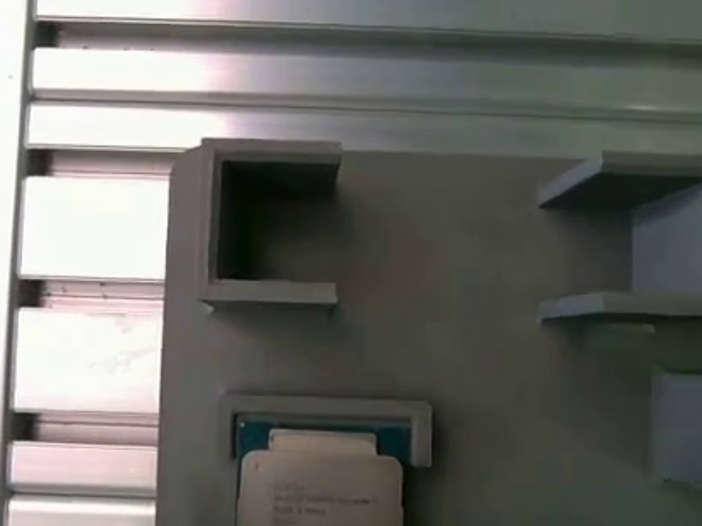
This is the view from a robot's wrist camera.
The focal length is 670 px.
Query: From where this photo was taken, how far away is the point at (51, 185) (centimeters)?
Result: Maybe 19.7 centimeters.
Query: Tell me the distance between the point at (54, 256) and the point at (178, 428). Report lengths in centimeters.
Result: They're about 6.4 centimeters apart.
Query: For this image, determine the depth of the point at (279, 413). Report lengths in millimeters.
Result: Looks like 177 millimeters.
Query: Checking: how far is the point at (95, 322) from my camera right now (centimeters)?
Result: The camera is 19.4 centimeters from the point at (95, 322).
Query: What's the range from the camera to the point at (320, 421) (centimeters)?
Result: Around 17.9 centimeters.
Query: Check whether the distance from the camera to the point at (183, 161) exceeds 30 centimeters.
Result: No
